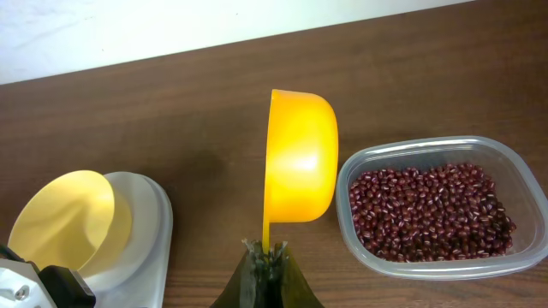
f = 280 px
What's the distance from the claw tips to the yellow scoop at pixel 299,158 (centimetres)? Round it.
About 3 centimetres.
